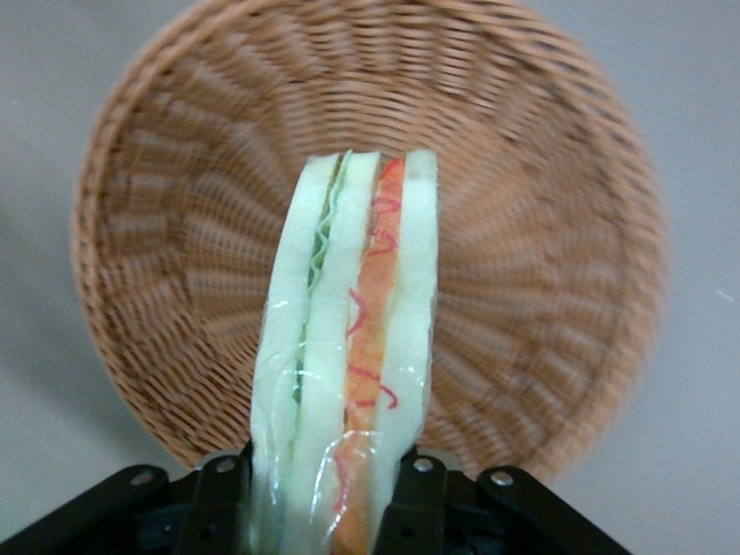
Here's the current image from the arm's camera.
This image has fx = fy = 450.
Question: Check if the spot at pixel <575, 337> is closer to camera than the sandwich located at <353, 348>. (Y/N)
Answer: N

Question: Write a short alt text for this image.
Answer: Gripper holding a wrapped sandwich over a wicker basket

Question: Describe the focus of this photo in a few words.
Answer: Soft and slightly blurry

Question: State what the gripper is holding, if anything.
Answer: The gripper is holding a sandwich in clear plastic wrap.

